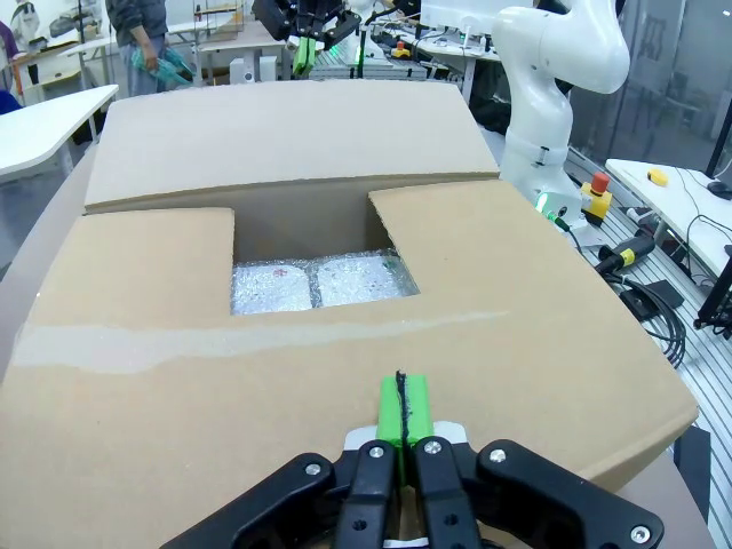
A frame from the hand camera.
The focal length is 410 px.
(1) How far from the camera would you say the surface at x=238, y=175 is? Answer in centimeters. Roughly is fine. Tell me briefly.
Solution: The camera is 29 cm from the surface at x=238, y=175.
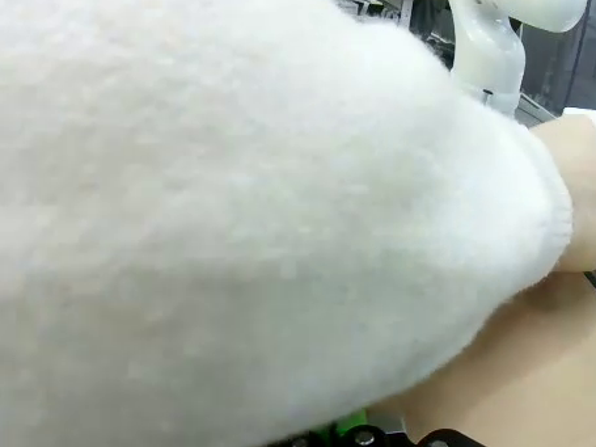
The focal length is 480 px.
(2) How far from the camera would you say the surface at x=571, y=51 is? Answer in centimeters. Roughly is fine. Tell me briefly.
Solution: The camera is 281 cm from the surface at x=571, y=51.
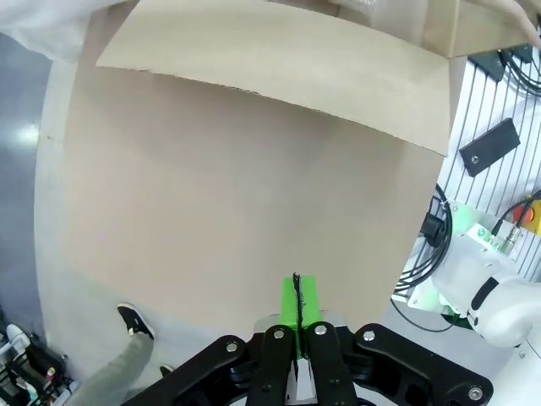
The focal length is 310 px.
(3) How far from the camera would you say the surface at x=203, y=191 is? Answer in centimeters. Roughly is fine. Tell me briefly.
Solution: The camera is 43 cm from the surface at x=203, y=191.
